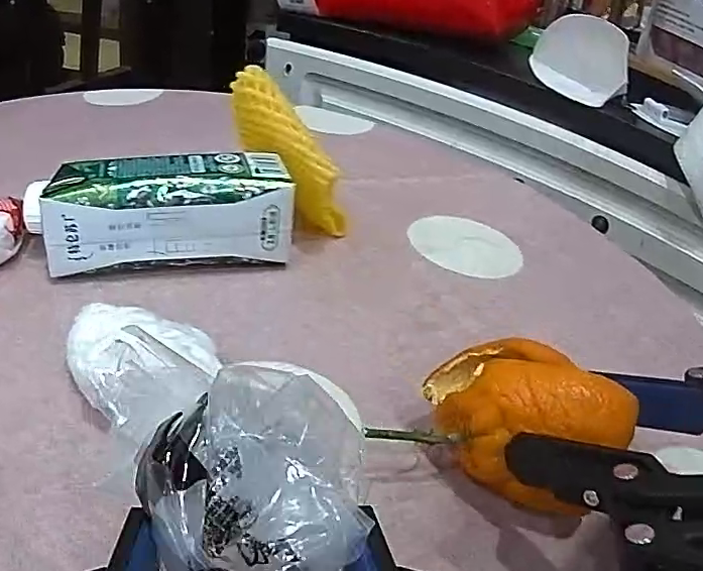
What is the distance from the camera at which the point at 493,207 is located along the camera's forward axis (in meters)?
0.414

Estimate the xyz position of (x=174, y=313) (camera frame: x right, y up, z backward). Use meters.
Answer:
(-0.079, -0.012, -0.271)

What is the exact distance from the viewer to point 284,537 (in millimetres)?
97

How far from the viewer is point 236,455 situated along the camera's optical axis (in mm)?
104

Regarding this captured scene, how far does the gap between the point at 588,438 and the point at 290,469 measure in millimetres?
119

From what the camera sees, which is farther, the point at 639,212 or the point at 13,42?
the point at 13,42

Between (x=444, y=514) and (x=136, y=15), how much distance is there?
4.225 feet

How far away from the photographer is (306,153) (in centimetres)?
30.1

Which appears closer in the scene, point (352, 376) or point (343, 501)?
point (343, 501)

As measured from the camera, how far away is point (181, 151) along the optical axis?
0.419 meters

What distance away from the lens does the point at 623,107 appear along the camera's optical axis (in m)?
0.597

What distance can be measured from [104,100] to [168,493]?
47.7cm

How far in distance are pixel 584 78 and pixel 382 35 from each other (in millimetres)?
224

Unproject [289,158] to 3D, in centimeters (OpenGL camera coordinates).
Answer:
(-3.0, 6.5, -31.1)

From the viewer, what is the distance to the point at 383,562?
9.7 centimetres

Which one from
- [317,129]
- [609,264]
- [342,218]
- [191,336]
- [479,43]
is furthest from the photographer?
[479,43]

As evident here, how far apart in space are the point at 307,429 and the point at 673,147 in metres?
0.553

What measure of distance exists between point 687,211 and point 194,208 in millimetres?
475

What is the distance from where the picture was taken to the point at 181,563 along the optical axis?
99 mm

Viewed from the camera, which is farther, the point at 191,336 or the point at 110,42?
the point at 110,42

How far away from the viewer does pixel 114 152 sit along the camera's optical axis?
406mm

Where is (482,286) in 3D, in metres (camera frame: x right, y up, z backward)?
(0.071, 0.001, -0.329)

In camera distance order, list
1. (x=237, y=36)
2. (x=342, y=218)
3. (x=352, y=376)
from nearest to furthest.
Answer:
1. (x=352, y=376)
2. (x=342, y=218)
3. (x=237, y=36)
